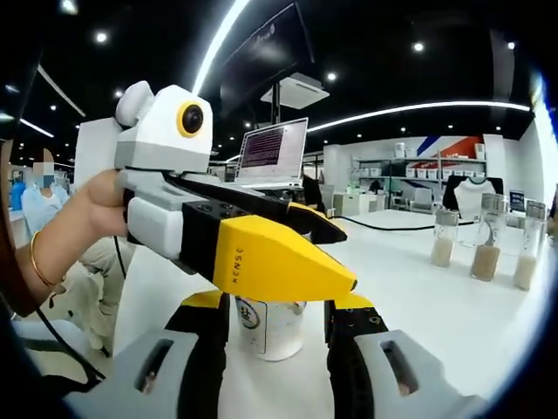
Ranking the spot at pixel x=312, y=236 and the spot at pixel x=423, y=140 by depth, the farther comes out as the spot at pixel x=423, y=140.
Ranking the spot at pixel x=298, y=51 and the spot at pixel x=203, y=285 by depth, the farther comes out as the spot at pixel x=298, y=51.
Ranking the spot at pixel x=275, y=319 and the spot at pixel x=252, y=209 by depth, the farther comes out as the spot at pixel x=252, y=209.
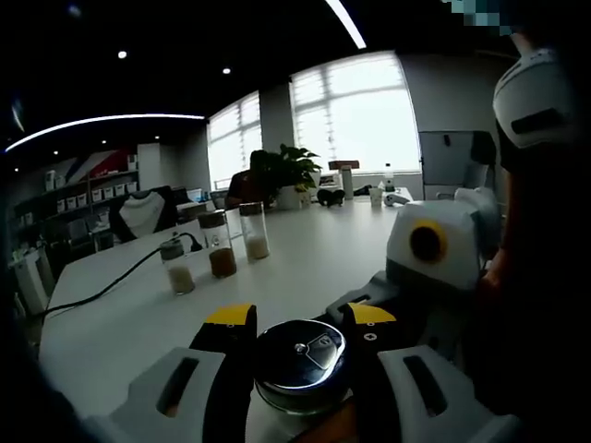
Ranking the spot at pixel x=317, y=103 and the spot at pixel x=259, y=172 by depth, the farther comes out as the spot at pixel x=317, y=103.
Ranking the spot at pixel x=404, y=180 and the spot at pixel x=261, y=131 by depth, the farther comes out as the spot at pixel x=261, y=131.
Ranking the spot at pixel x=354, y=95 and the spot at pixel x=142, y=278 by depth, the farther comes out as the spot at pixel x=354, y=95.
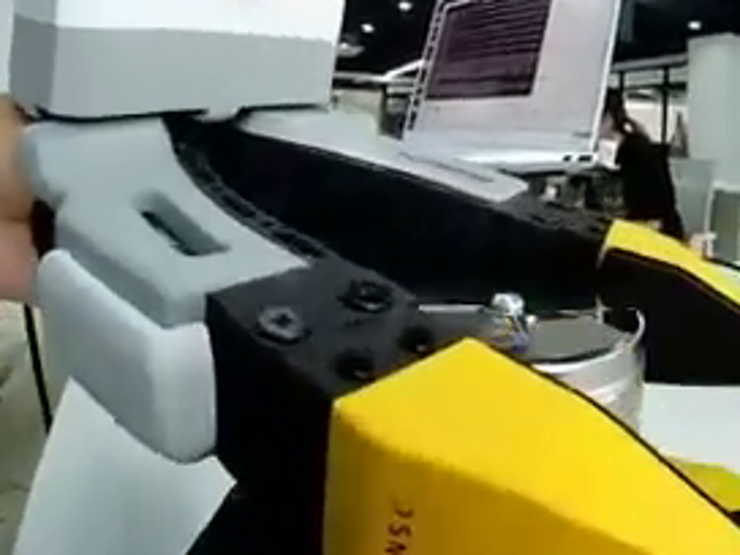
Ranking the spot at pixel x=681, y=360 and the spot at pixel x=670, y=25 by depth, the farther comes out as the spot at pixel x=670, y=25.
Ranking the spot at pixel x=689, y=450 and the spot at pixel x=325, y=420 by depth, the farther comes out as the spot at pixel x=689, y=450.
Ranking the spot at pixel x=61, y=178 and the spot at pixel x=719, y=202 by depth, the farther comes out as the spot at pixel x=719, y=202.
